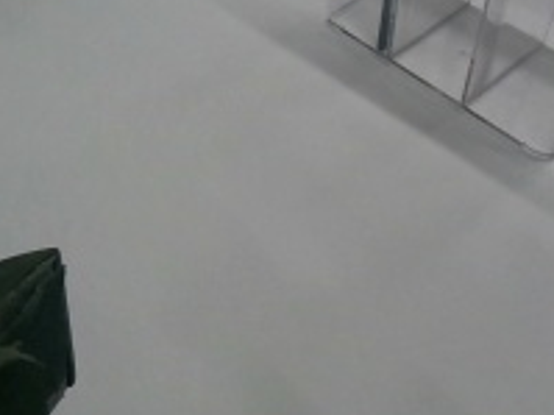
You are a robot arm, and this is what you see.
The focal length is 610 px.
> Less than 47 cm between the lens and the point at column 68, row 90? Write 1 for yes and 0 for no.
1
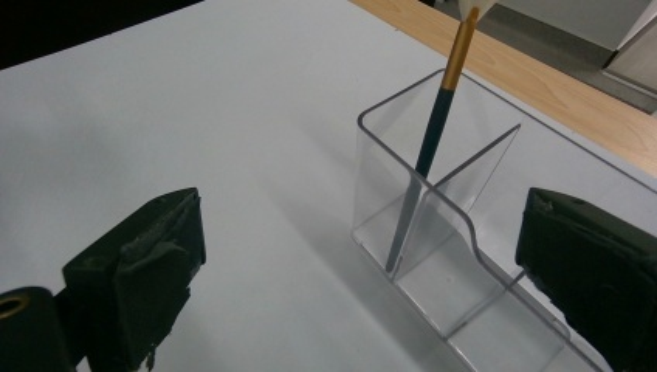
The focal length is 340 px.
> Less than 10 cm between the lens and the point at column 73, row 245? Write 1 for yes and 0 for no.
0
